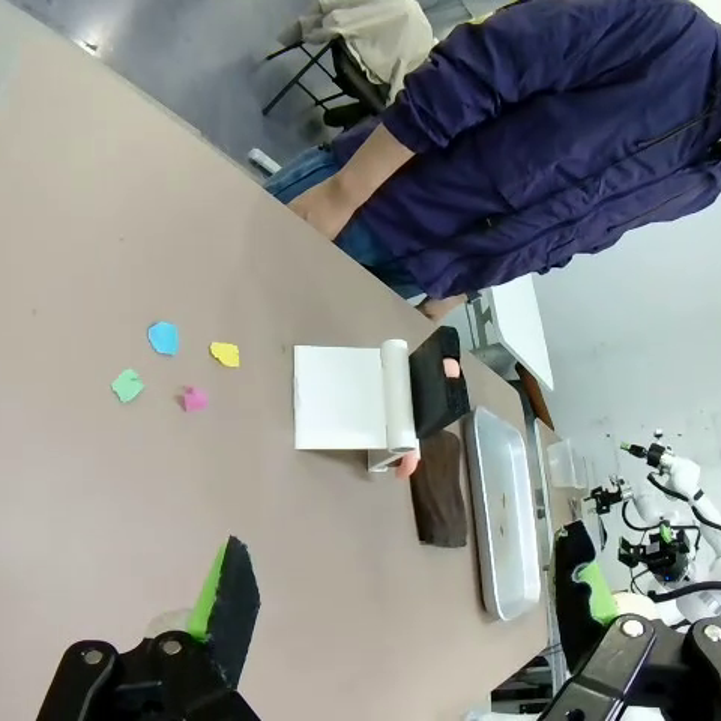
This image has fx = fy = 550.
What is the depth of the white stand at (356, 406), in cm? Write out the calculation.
Physical size ≈ 11.0 cm
Edge pixels: (294, 411), (411, 403)
Apparent size = sqrt((411 - 294)^2 + (411 - 403)^2) = 117 px
Distance from the camera = focal length * physical size / apparent size = 550 * 11.0 / 117 = 51.7 cm
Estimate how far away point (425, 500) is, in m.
0.663
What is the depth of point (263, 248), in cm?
51.5
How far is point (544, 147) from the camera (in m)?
0.696
